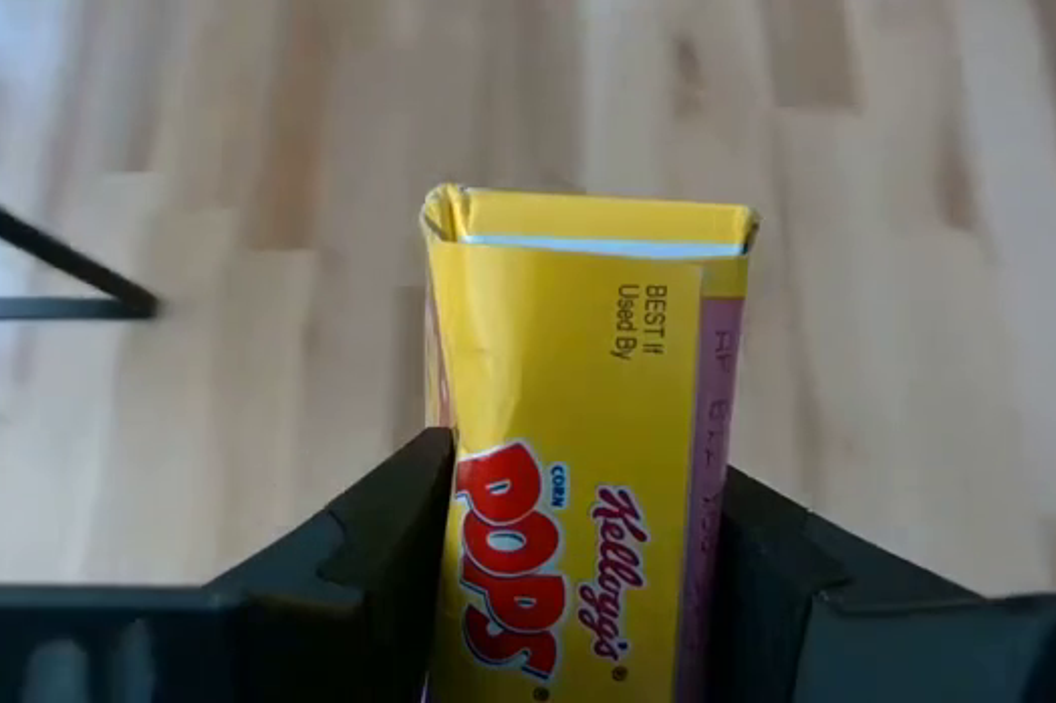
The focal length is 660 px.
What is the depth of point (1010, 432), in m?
0.272
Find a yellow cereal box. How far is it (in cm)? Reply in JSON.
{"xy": [585, 299], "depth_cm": 6.4}
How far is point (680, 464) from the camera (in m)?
0.065
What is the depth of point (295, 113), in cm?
33.9
